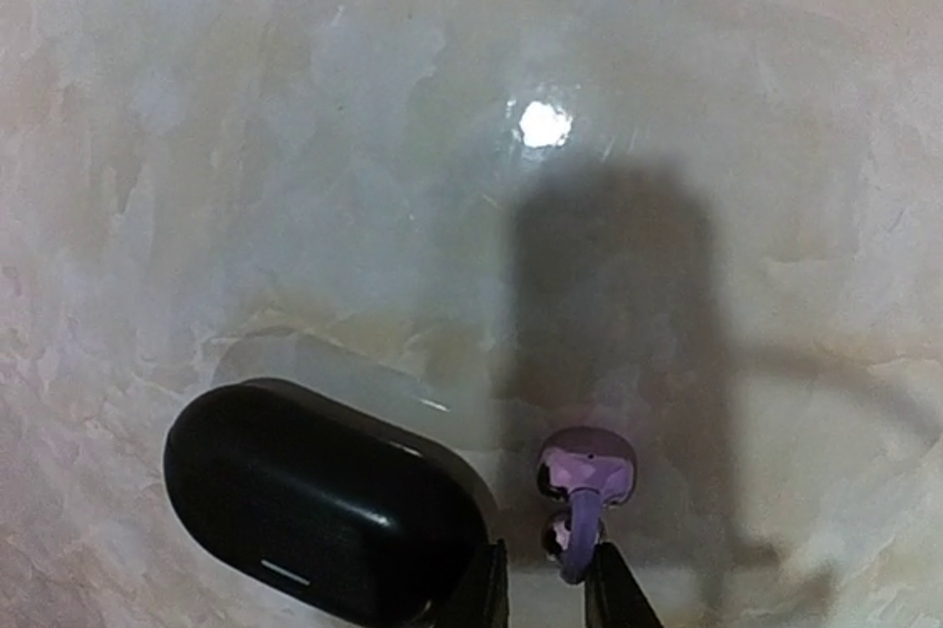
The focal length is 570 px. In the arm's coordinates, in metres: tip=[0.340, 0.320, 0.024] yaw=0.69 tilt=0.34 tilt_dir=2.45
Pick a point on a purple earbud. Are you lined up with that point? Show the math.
Purple earbud: pixel (587, 469)
Going straight down, the gripper lands at: (548, 536)
Gap right in the picture ≈ 0.008 m
Gap up in the picture ≈ 0.019 m
Picture right, in the arm's axes = (cos(yaw), sin(yaw)) = (cos(0.69), sin(0.69)) = (0.771, 0.637)
Picture up, in the arm's axes = (-sin(yaw), cos(yaw)) = (-0.637, 0.771)
Move = gap right · picture right + gap up · picture up = 0.008 · (0.771, 0.637) + 0.019 · (-0.637, 0.771) = (-0.006, 0.020) m
Target = tip + move = (0.340, 0.320) + (-0.006, 0.020) = (0.334, 0.340) m
Length of the move = √((-0.006)² + 0.020²) = 0.021 m
Lined up (within 0.02 m)? 0.021 ≥ 0.02, so no
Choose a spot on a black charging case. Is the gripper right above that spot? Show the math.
Black charging case: pixel (337, 506)
Going straight down, the gripper lands at: (548, 536)
Gap right in the picture ≈ -0.033 m
Gap up in the picture ≈ 0.015 m
Picture right, in the arm's axes = (cos(yaw), sin(yaw)) = (cos(0.69), sin(0.69)) = (0.771, 0.637)
Picture up, in the arm's axes = (-sin(yaw), cos(yaw)) = (-0.637, 0.771)
Move = gap right · picture right + gap up · picture up = -0.033 · (0.771, 0.637) + 0.015 · (-0.637, 0.771) = (-0.035, -0.009) m
Target = tip + move = (0.340, 0.320) + (-0.035, -0.009) = (0.305, 0.311) m
Length of the move = √((-0.035)² + (-0.009)²) = 0.036 m
Lined up (within 0.02 m)? 0.036 ≥ 0.02, so no
